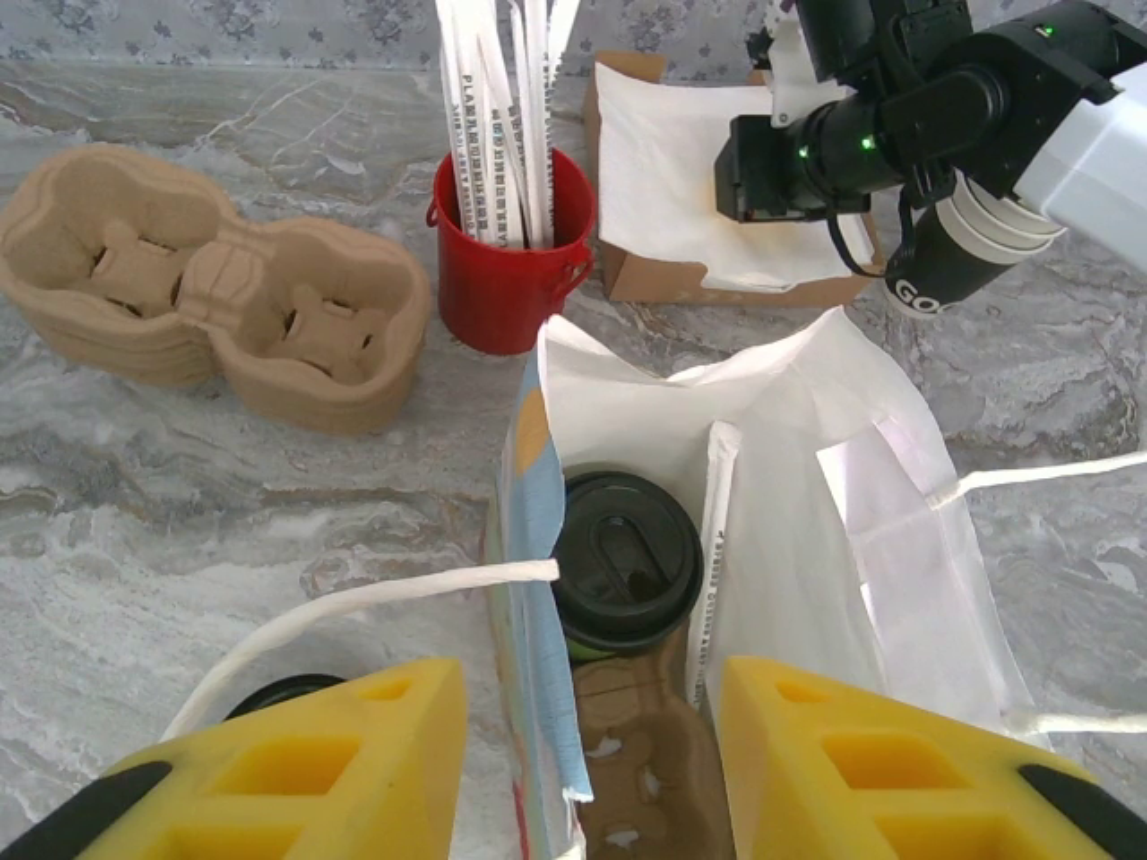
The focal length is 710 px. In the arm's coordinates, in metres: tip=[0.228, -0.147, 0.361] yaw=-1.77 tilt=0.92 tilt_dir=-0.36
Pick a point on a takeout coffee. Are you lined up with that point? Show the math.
Takeout coffee: at (624, 552)
Spot straight below the gripper: (473, 758)
Offset right in the image ≈ 0.059 m
Offset up in the image ≈ 0.086 m
Image right, in the arm's axes = (cos(yaw), sin(yaw)) = (cos(-1.77), sin(-1.77)) = (-0.198, -0.980)
Image up, in the arm's axes = (-sin(yaw), cos(yaw)) = (0.980, -0.198)
Move = offset right * image right + offset up * image up = 0.059 * (-0.198, -0.980) + 0.086 * (0.980, -0.198) = (0.073, -0.075) m
Target = tip + move = (0.228, -0.147) + (0.073, -0.075) = (0.301, -0.222) m
Length of the move = sqrt(0.073^2 + (-0.075)^2) = 0.105 m
Lined up (within 0.02 m)? 0.105 >= 0.02, so no
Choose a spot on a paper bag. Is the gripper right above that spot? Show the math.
Paper bag: at (861, 538)
Spot straight below the gripper: (473, 758)
Offset right in the image ≈ 0.120 m
Offset up in the image ≈ 0.066 m
Image right, in the arm's axes = (cos(yaw), sin(yaw)) = (cos(-1.77), sin(-1.77)) = (-0.198, -0.980)
Image up, in the arm's axes = (-sin(yaw), cos(yaw)) = (0.980, -0.198)
Move = offset right * image right + offset up * image up = 0.120 * (-0.198, -0.980) + 0.066 * (0.980, -0.198) = (0.041, -0.131) m
Target = tip + move = (0.228, -0.147) + (0.041, -0.131) = (0.269, -0.278) m
Length of the move = sqrt(0.041^2 + (-0.131)^2) = 0.137 m
Lined up (within 0.02 m)? 0.137 >= 0.02, so no
